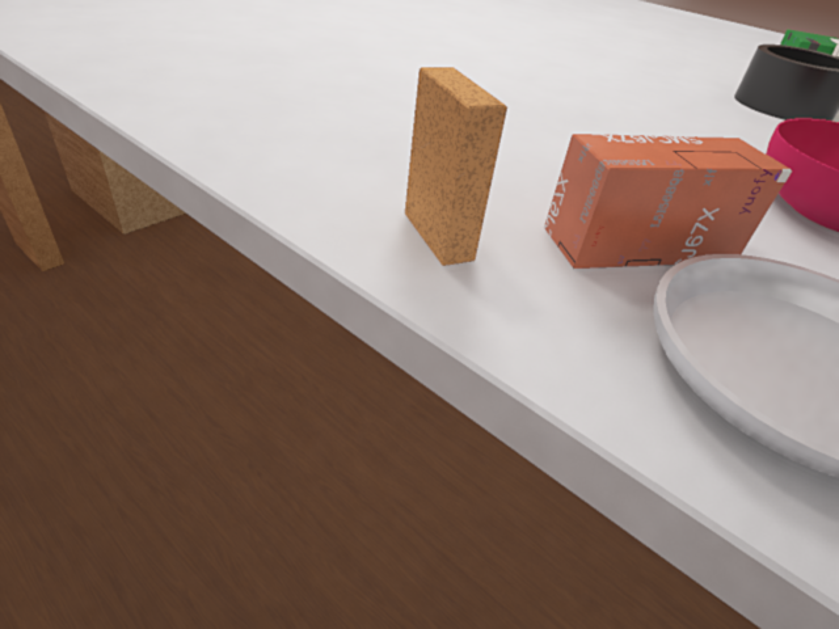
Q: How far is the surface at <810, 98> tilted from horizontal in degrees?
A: 90°.
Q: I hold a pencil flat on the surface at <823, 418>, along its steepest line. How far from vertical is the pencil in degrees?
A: 90°.
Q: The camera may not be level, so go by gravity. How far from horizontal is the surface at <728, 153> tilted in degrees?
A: 0°.
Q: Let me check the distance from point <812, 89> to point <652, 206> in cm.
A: 37.8 cm.
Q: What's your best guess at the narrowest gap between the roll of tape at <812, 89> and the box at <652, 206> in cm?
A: 29.6 cm.
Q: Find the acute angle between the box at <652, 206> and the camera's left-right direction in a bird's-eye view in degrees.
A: 12°.
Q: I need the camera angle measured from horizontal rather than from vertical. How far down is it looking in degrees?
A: 40°.
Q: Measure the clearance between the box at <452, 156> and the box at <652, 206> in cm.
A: 4.9 cm.
